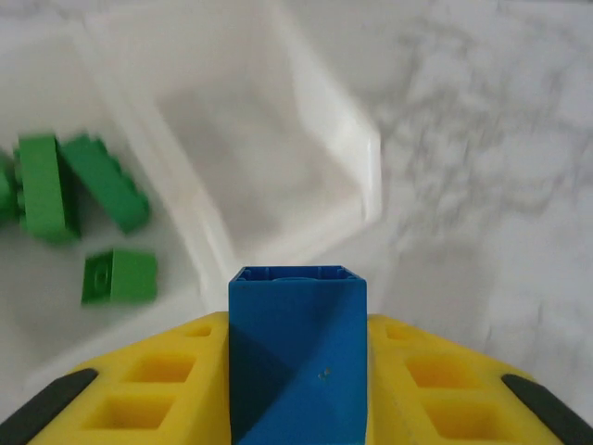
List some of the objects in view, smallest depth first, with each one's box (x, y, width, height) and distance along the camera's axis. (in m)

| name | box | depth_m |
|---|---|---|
| green toy block | [82, 249, 76, 56] | 0.206 |
| green toy block | [15, 135, 65, 109] | 0.211 |
| green toy block | [60, 134, 90, 100] | 0.224 |
| white plastic tray | [0, 0, 381, 419] | 0.285 |

